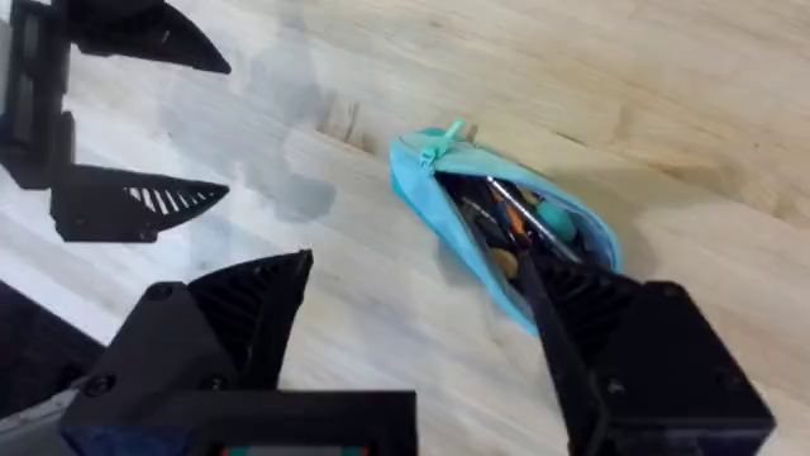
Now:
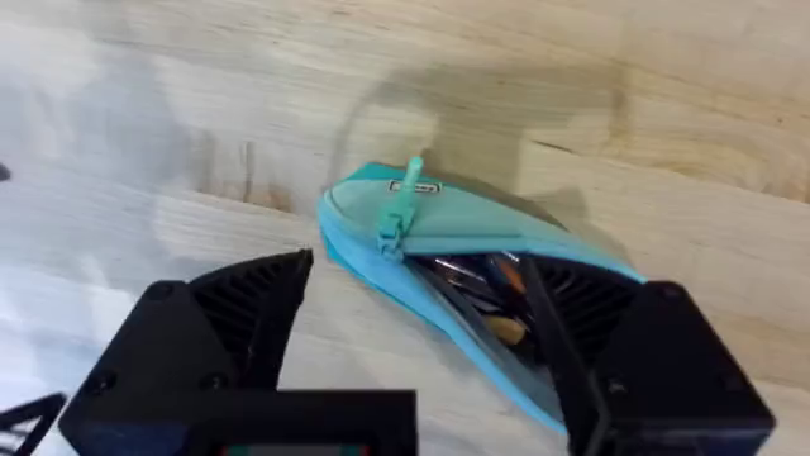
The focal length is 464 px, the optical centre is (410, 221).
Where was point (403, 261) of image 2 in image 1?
[434, 174]
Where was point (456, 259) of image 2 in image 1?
[477, 198]
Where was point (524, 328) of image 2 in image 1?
[517, 262]
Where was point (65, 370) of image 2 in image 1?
[202, 237]
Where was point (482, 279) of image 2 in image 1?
[494, 220]
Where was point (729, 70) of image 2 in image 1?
[718, 100]
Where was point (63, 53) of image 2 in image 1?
[258, 29]
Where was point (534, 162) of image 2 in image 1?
[552, 148]
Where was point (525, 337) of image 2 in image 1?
[518, 271]
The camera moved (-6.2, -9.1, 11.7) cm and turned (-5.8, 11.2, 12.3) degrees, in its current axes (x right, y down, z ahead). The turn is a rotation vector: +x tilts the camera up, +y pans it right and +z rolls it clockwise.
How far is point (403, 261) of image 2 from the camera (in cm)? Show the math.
In image 1: (434, 174)
Lens distortion: small
With the camera's turn undone = (434, 174) rotated by (5.8, -11.2, -12.3) degrees = (327, 131)
Parallax in y = 131 - 261 = -130 px
Pixels from centre = 131 - 221 = -90 px
Depth = (focal length * move down - pixels from centre * move ahead) / parallax = (464 * (-9.1) - (-90) * 11.7) / (-130) = (-4222.4 - (-1053)) / (-130) = -3169.4 / (-130) = 24.4 cm
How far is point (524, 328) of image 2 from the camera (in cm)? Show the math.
In image 1: (517, 262)
Lens distortion: small
With the camera's turn undone = (517, 262) rotated by (5.8, -11.2, -12.3) degrees = (426, 201)
Parallax in y = 201 - 328 = -127 px
Pixels from centre = 201 - 221 = -20 px
Depth = (focal length * move down - pixels from centre * move ahead) / parallax = (464 * (-9.1) - (-20) * 11.7) / (-127) = (-4222.4 - (-234)) / (-127) = -3988.4 / (-127) = 31.4 cm
